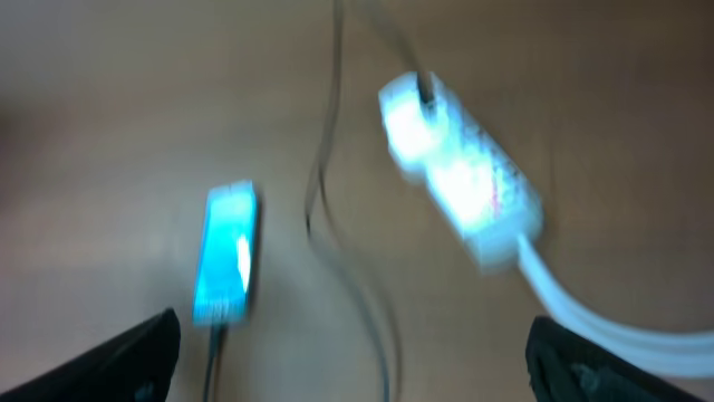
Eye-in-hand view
1. how far is the hand from the phone at (231, 225) at the finger tips
[a] 61.9cm
[b] 35.2cm
b
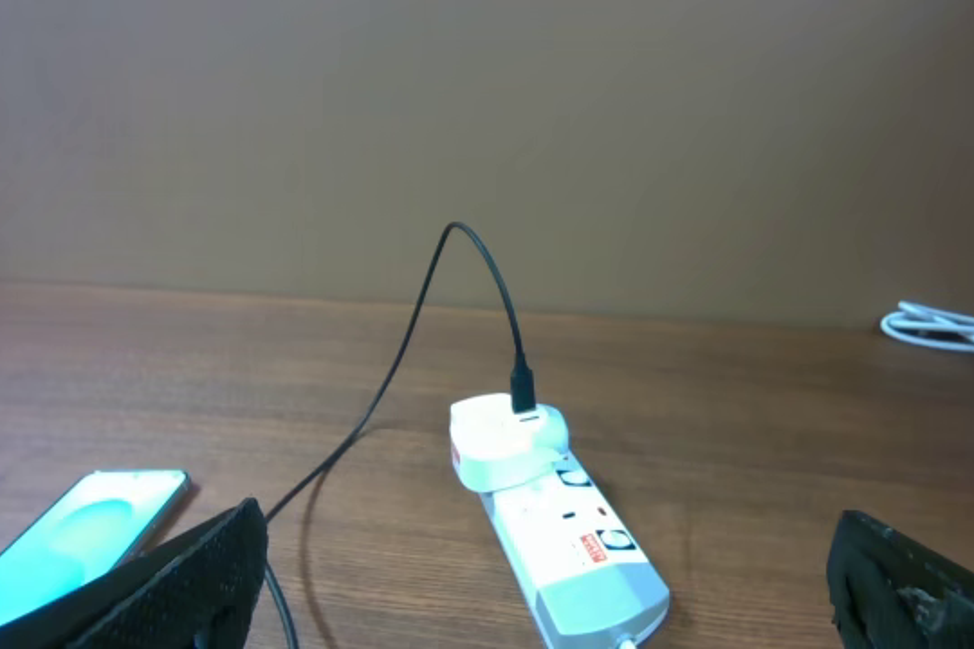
2. how far is the hand from the phone at (110, 511) at the finger tips
[a] 25.1cm
[b] 53.0cm
[c] 36.5cm
[d] 17.3cm
c
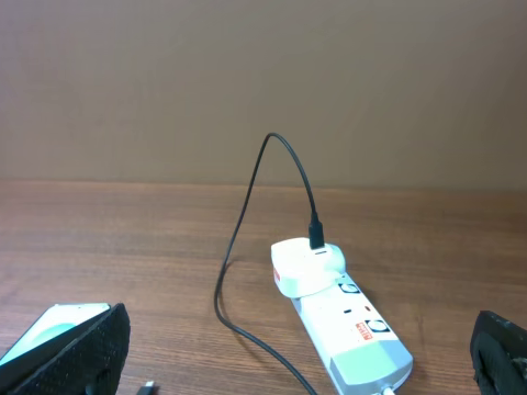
3. how far is the hand from the phone at (64, 316) at the finger tips
[a] 60.7cm
[b] 35.6cm
b
